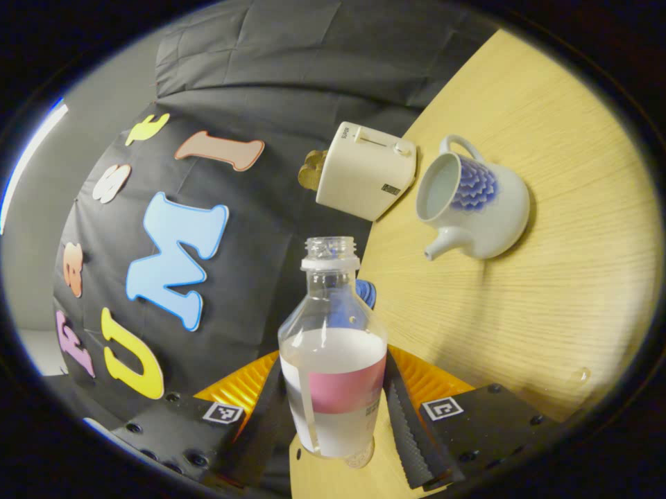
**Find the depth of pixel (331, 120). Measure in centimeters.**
63.7 centimeters

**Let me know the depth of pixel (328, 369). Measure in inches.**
3.6 inches

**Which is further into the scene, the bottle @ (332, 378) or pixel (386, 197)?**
pixel (386, 197)

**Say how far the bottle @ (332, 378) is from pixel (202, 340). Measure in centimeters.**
56.2 centimeters

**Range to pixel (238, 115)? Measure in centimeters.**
63.0 centimeters

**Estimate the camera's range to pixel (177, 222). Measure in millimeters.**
522 millimeters

